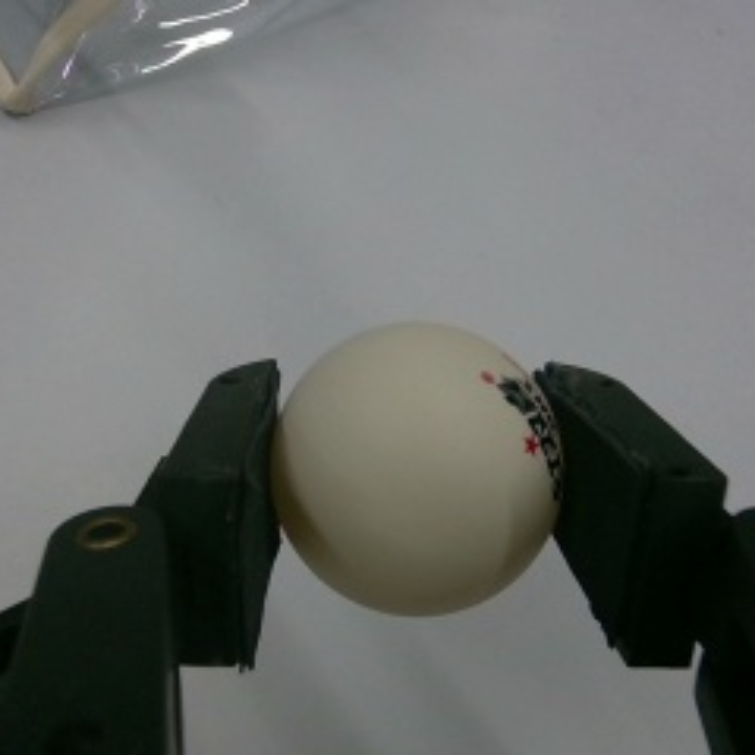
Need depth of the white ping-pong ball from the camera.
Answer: Roughly 0.073 meters.
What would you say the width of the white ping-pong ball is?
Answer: Roughly 0.034 meters.
